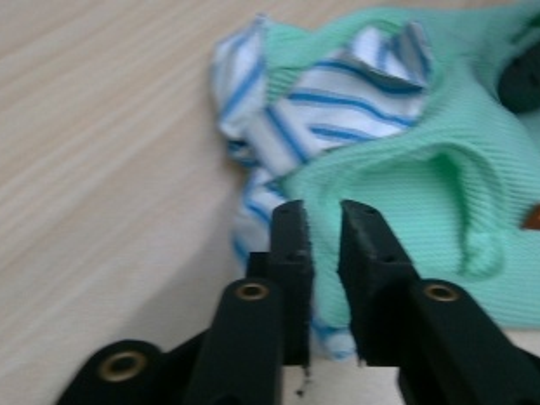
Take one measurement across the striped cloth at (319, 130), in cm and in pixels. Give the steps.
Actual size ≈ 7.2 cm
Edge pixels: (228, 143), (416, 118)
Size in the image = √((416 − 228)² + (143 − 118)²) = 190 px
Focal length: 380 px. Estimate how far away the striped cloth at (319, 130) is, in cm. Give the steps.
Distance = focal length × actual size ÷ size in the image = 380 × 7.2 ÷ 190 = 14.4 cm
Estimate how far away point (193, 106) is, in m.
0.165
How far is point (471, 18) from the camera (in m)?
0.172
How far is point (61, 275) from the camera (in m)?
0.130
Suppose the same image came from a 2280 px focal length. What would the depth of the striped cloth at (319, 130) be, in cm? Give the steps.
Distance = focal length × actual size ÷ size in the image = 2280 × 7.2 ÷ 190 = 86.4 cm
